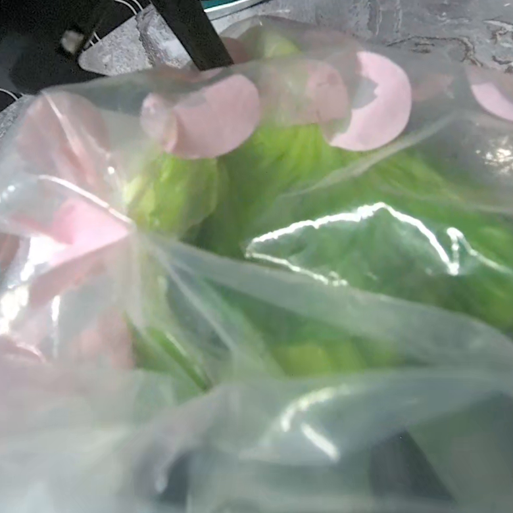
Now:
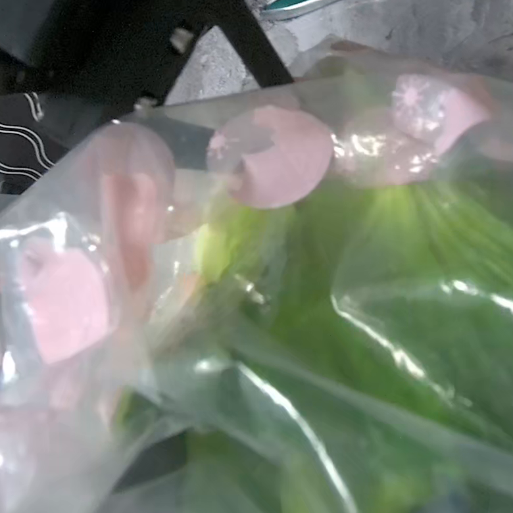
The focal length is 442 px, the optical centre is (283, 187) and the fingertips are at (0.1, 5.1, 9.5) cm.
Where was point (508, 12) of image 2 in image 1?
[398, 24]
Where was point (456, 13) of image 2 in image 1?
[354, 23]
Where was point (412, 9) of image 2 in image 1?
[316, 18]
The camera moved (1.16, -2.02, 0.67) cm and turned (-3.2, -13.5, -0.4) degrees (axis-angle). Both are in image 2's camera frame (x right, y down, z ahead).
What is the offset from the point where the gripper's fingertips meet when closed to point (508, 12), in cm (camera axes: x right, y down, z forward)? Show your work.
Match in image 1: (398, 24)
Lens distortion: small
With the camera's turn undone = (398, 24) rotated by (3.2, 13.5, 0.4) degrees = (525, -21)
Parallax in y = -21 - 12 = -33 px
Pixels from centre = -21 - 187 = -208 px
Depth = (focal length * move down - pixels from centre * move ahead) / parallax = (442 * (-2.02) - (-208) * 0.67) / (-33) = (-892.84 - (-139.36)) / (-33) = -753.48 / (-33) = 22.8 cm
Right of the camera: about 11.7 cm
Down from the camera: about -8.4 cm
Offset = (right, down, depth) - fingertips = (11.7, -8.4, 22.8) - (0.1, 5.1, 9.5) = (11.6, -13.5, 13.3) cm
Between the fingers? no
